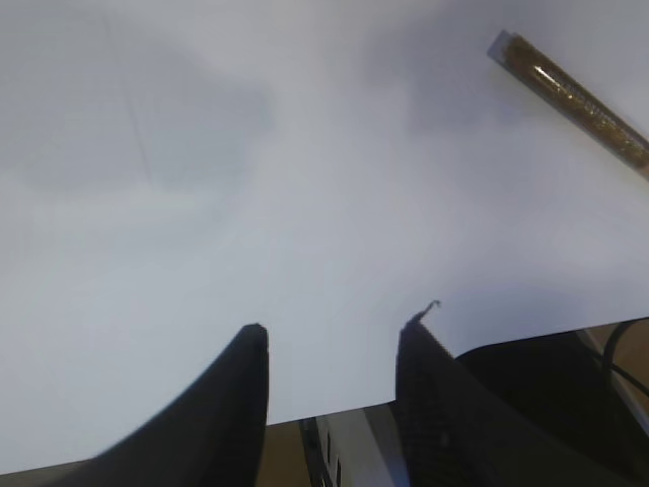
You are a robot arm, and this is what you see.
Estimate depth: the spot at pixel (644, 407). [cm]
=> That's 55.1 cm.
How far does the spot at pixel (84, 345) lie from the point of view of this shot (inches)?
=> Roughly 10.2 in from the viewpoint.
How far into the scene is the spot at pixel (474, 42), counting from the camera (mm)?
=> Looks like 245 mm.
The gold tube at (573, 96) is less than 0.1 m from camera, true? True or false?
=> False.
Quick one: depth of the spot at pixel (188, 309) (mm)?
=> That's 261 mm.
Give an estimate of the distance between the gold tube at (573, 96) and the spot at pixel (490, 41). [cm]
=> 4.9 cm
